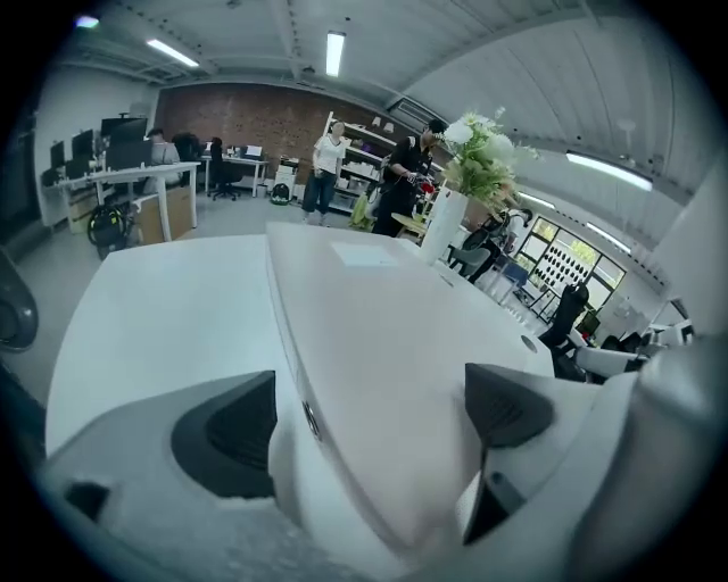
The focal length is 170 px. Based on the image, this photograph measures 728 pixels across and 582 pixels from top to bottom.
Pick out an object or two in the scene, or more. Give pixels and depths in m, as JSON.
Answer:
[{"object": "folder", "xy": [375, 342], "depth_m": 0.199}]

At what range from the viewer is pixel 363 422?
12.2cm

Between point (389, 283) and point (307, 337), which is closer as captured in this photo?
point (307, 337)

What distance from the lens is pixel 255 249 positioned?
0.274 metres

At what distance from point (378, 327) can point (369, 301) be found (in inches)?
2.01

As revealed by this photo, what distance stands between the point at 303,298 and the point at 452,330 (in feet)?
0.785

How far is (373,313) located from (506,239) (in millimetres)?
2902

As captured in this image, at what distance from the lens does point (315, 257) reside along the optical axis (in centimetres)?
31.4

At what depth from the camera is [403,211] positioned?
1571mm

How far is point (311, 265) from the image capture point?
0.286 m

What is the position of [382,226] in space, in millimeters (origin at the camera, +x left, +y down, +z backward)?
(-143, -620, -1639)

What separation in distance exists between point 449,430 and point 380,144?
445.6 cm

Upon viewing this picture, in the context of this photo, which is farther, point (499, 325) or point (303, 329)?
point (499, 325)

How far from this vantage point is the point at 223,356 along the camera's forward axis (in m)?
0.123

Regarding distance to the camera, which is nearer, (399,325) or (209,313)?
(209,313)

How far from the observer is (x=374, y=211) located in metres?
1.819

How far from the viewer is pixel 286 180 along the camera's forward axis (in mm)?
3020

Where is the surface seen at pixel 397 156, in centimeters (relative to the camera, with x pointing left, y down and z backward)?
(-26.2, -119.4, -130.3)
